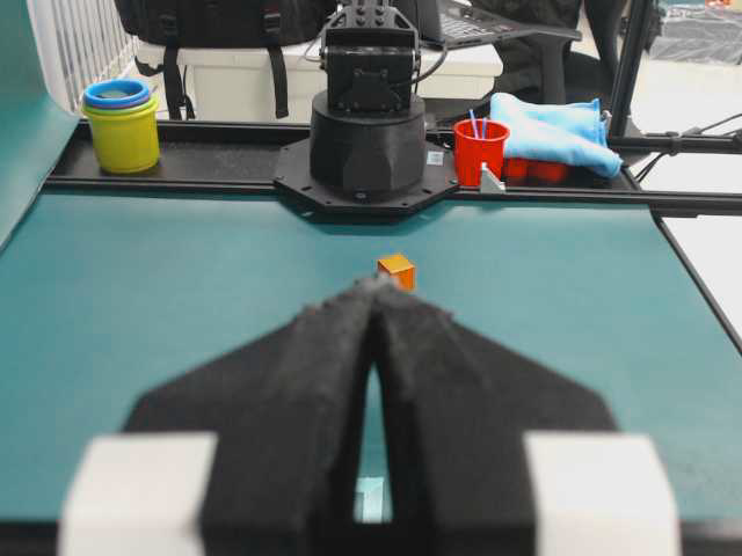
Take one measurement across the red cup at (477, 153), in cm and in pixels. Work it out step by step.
Real size ≈ 5.5 cm
Edge pixels: (455, 153), (503, 153)
Size in the image = 503 − 455 = 48 px
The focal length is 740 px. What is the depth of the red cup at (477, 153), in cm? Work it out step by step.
Depth = focal length × real size / size in the image = 740 × 5.5 / 48 = 84.8 cm
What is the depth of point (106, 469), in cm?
6.3
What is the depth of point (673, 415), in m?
0.55
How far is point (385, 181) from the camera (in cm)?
76.1
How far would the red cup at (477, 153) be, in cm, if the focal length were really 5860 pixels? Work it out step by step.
Depth = focal length × real size / size in the image = 5860 × 5.5 / 48 = 671.5 cm
